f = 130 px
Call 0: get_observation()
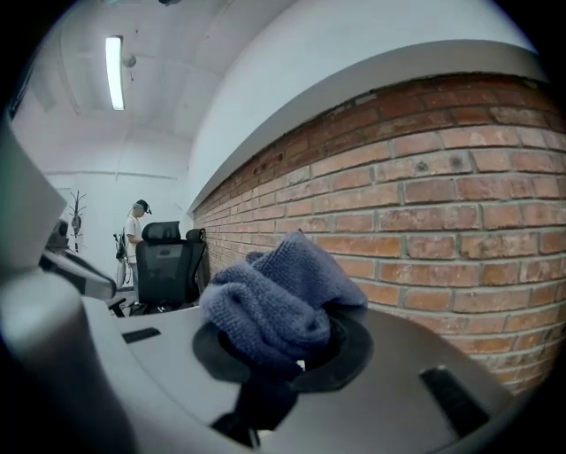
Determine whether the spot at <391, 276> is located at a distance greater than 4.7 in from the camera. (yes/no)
Yes
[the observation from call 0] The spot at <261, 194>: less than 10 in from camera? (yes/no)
No
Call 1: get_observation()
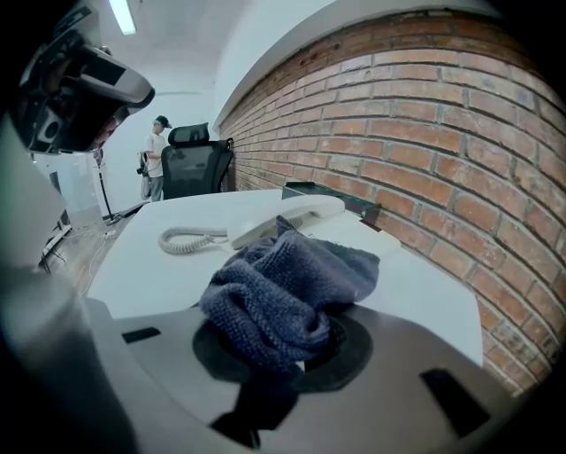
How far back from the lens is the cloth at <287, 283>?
Close to 2.9 in.
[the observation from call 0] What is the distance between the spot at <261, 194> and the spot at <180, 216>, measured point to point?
It's about 101.4 in.
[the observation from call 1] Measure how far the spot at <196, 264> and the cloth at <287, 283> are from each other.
Close to 6.5 in.
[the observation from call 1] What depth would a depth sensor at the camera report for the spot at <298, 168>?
Roughly 21.8 in.
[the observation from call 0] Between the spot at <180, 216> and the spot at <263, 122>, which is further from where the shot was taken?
Probably the spot at <180, 216>.
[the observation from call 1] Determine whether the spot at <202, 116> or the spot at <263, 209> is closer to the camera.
That would be the spot at <263, 209>.
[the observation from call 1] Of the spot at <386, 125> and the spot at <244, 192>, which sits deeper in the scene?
My answer is the spot at <244, 192>.
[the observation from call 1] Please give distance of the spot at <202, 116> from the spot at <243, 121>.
Around 70.2 in.
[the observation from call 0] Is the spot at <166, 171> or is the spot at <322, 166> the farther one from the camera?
The spot at <166, 171> sits farther back.
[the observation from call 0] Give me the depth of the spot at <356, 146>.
About 12.2 in.
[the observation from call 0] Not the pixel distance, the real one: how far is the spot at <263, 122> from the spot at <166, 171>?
Estimated: 116.5 in.
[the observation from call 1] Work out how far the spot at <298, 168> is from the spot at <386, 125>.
I'd say 14.6 in.
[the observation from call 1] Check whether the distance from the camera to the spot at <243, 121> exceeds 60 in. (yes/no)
No
